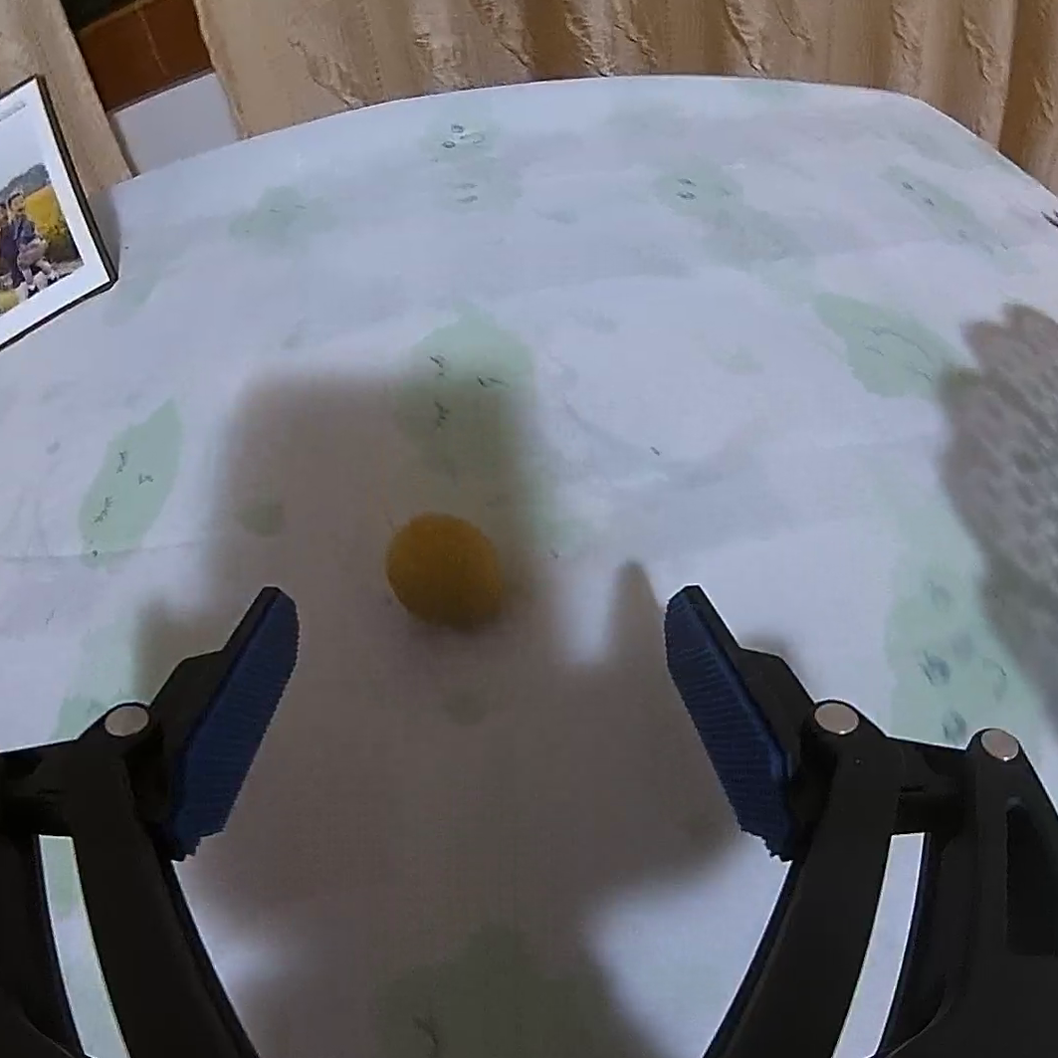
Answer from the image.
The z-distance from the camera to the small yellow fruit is 12.9 centimeters.
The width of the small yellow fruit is 2.7 centimeters.
